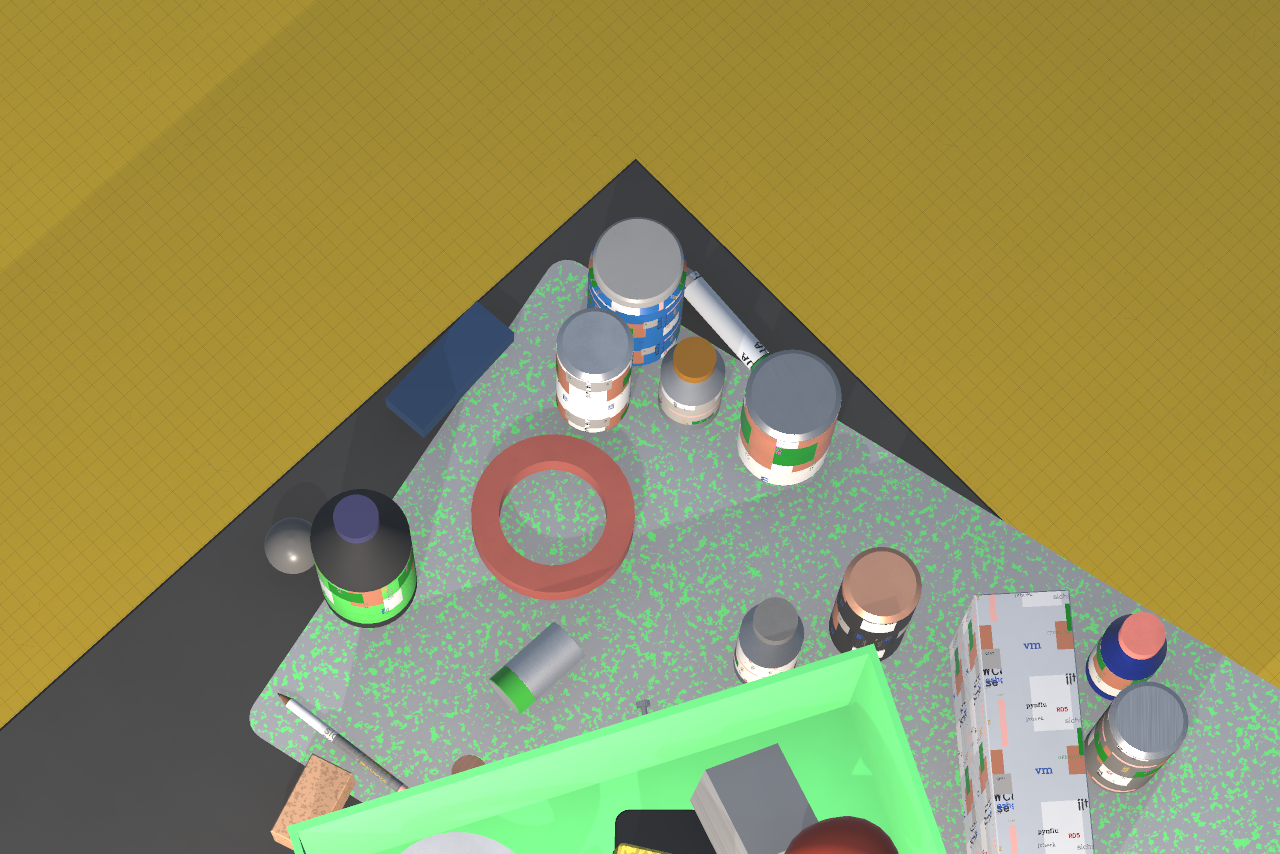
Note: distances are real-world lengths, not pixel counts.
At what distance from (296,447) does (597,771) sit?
3.252 ft

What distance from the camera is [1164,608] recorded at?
3.322m

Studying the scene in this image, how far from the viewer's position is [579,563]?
8.166 feet

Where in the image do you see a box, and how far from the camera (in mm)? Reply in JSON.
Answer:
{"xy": [313, 796], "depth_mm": 2422}

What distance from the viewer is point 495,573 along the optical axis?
2498 millimetres

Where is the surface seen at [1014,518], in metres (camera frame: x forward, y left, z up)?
(3.342, -0.352, -0.086)

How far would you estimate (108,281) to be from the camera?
133.29 inches

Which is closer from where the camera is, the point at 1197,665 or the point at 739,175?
the point at 1197,665

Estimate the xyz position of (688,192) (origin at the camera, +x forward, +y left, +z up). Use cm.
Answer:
(342.5, -4.7, 22.6)

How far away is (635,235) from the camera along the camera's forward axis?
2429 millimetres

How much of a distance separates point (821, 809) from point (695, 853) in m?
0.116

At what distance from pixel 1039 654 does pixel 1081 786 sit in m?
0.091

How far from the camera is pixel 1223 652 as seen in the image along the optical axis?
3.312 meters

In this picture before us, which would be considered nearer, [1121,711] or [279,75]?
[1121,711]

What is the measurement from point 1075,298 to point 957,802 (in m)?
1.026

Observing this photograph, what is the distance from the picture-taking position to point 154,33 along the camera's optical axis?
136.09 inches

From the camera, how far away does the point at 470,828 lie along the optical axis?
245.7 centimetres

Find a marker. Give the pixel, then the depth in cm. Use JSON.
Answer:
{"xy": [723, 320], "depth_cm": 254.7}
